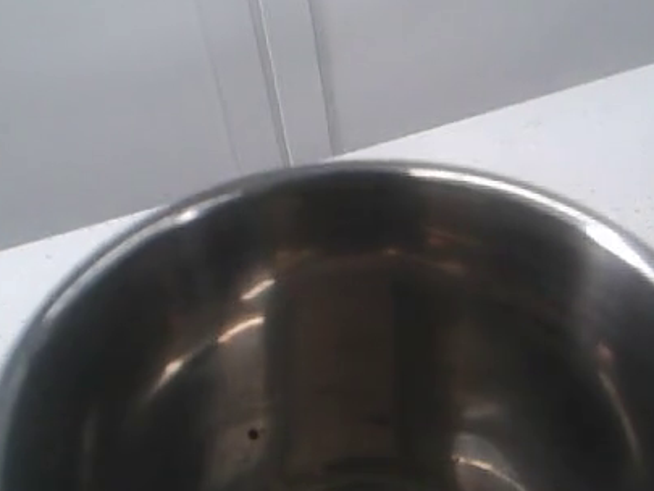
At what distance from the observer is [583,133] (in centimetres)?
48.8

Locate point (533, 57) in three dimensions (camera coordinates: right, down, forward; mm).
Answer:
(264, -240, 1012)

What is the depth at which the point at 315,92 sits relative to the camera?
964 mm

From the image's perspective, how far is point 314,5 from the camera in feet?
2.956

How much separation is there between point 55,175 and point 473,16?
0.520 metres

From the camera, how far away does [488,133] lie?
50.3cm

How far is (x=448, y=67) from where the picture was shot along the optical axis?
3.262 feet

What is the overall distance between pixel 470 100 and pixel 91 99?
1.534ft

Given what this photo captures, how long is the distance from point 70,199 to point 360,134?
0.360m

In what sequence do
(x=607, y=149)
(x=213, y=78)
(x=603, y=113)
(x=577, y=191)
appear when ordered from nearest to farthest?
(x=577, y=191) < (x=607, y=149) < (x=603, y=113) < (x=213, y=78)

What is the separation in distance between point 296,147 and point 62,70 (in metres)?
0.290

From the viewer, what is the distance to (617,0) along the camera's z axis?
99.5 centimetres

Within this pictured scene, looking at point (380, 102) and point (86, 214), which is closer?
point (86, 214)

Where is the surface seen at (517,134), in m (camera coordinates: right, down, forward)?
(0.120, -0.070, 0.497)

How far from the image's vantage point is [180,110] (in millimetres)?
911

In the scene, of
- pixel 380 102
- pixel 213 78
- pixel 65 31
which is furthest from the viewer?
pixel 380 102

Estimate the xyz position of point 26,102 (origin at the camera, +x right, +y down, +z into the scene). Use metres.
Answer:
(-0.307, -0.146, 0.837)

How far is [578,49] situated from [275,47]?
0.402 m

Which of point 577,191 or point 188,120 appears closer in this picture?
point 577,191

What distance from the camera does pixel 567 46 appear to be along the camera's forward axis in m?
1.017

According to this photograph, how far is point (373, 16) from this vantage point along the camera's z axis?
0.934 metres

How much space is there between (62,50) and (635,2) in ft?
2.272

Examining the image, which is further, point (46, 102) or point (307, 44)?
point (307, 44)
